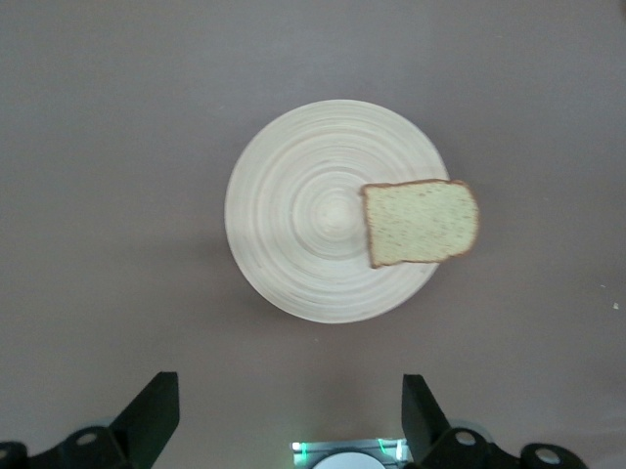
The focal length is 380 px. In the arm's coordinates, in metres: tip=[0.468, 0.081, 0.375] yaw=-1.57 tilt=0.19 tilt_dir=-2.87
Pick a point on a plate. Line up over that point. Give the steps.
Plate: pixel (294, 215)
Spot straight below the gripper: (294, 211)
Error right in the image ≈ 0.001 m
Error up in the image ≈ -0.006 m
Image right, in the arm's axes = (cos(yaw), sin(yaw)) = (cos(-1.57), sin(-1.57)) = (0.001, -1.000)
Image up, in the arm's axes = (-sin(yaw), cos(yaw)) = (1.000, 0.001)
Move = error right · image right + error up · image up = 0.001 · (0.001, -1.000) + (-0.006) · (1.000, 0.001) = (-0.006, -0.001) m
New position = tip + move = (0.468, 0.081) + (-0.006, -0.001) = (0.462, 0.080) m
Length of the move = √((-0.006)² + (-0.001)²) = 0.006 m
Lined up to begin with (within 0.02 m)? 0.006 < 0.02, so yes
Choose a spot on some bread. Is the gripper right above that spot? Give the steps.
Bread: pixel (421, 220)
Spot straight below the gripper: (294, 211)
Error right in the image ≈ 0.166 m
Error up in the image ≈ -0.009 m
Image right, in the arm's axes = (cos(yaw), sin(yaw)) = (cos(-1.57), sin(-1.57)) = (0.001, -1.000)
Image up, in the arm's axes = (-sin(yaw), cos(yaw)) = (1.000, 0.001)
Move = error right · image right + error up · image up = 0.166 · (0.001, -1.000) + (-0.009) · (1.000, 0.001) = (-0.009, -0.166) m
New position = tip + move = (0.468, 0.081) + (-0.009, -0.166) = (0.459, -0.085) m
Length of the move = √((-0.009)² + (-0.166)²) = 0.166 m
Lined up (within 0.02 m)? 0.166 ≥ 0.02, so no
